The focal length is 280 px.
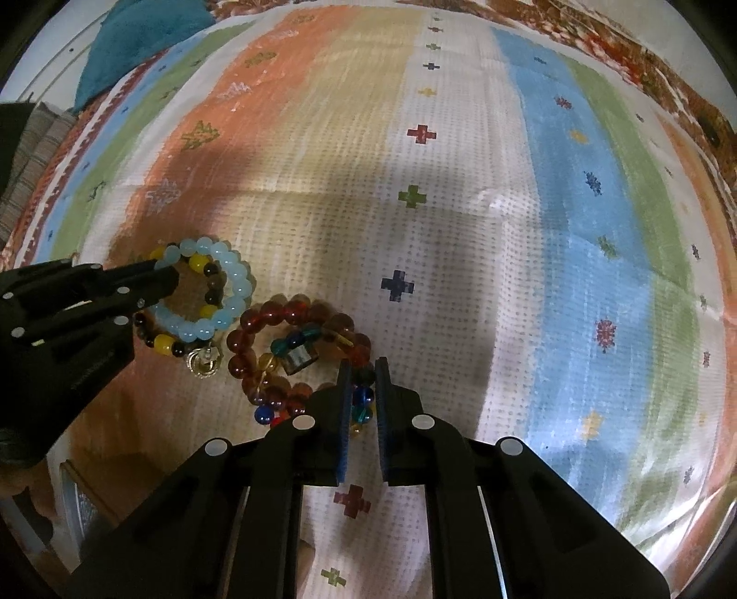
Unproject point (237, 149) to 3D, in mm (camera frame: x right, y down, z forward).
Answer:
(-101, -117, 180)

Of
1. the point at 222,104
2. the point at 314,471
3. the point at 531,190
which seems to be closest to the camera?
the point at 314,471

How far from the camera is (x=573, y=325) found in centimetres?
13.2

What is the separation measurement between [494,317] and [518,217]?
66mm

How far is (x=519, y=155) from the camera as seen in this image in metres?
0.164

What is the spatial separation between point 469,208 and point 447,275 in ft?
0.149

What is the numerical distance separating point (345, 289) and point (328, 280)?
0.034 ft

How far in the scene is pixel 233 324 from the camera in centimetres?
14.6

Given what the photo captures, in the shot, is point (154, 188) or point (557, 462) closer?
point (557, 462)

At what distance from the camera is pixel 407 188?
0.160 meters

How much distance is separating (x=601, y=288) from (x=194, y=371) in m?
0.256

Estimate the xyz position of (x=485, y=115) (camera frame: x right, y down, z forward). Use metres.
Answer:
(0.094, -0.147, 0.176)

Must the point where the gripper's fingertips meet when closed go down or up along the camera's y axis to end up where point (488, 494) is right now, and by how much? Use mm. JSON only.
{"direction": "down", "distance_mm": 19}

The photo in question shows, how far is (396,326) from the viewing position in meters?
0.139

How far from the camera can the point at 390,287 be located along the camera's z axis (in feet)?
0.475

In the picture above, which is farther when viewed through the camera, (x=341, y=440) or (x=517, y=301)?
(x=517, y=301)

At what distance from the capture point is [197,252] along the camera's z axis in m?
0.156

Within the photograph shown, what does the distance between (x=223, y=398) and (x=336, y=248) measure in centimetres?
10.5

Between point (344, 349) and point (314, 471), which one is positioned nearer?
point (314, 471)

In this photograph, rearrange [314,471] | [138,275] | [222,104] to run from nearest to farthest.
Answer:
1. [314,471]
2. [138,275]
3. [222,104]

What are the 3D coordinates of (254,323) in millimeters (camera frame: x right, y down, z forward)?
(-61, 12, 143)

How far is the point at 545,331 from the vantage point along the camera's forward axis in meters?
0.132

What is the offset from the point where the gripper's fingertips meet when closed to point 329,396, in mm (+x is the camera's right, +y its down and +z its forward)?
(-14, -4, -37)

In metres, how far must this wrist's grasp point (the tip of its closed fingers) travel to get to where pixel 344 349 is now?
0.019

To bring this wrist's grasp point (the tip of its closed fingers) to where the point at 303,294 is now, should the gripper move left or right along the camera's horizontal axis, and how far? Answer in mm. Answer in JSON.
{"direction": "left", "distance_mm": 35}

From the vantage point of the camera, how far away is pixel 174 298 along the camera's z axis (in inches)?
5.97
